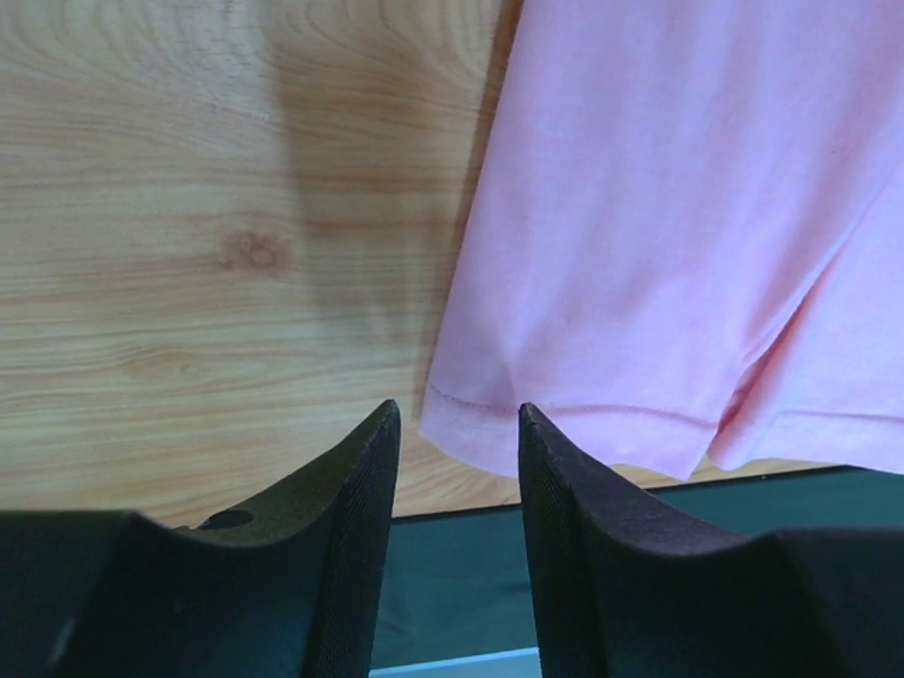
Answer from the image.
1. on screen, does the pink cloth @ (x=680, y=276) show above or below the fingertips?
The pink cloth @ (x=680, y=276) appears above the fingertips in the image.
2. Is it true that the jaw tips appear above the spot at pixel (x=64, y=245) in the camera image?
No.
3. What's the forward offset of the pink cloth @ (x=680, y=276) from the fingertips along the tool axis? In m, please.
Something like 0.033 meters.
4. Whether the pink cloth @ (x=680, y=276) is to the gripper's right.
Yes.
